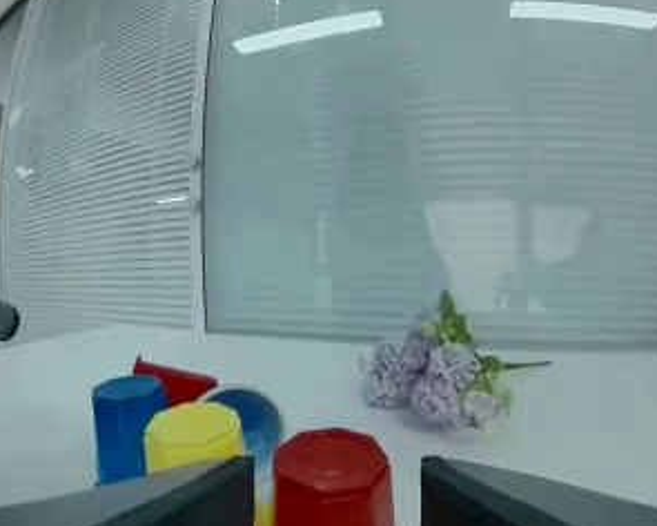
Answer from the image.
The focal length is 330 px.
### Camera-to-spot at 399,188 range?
about 59.4 cm

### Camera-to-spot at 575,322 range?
about 49.7 cm

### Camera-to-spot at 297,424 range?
about 30.5 cm

